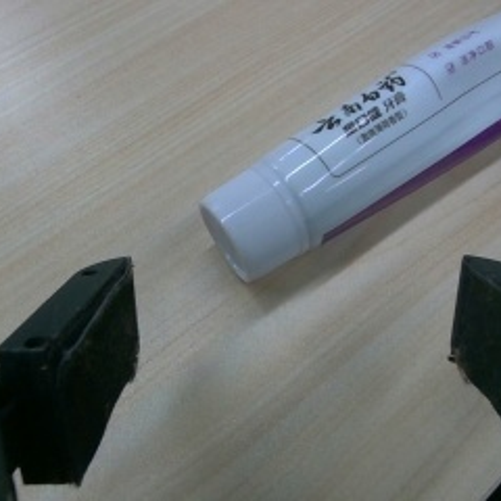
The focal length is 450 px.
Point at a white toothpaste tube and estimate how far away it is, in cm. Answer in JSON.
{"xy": [447, 103], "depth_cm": 13.3}
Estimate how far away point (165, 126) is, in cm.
16.5
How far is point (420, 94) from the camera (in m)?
0.129
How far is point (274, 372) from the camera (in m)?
0.123
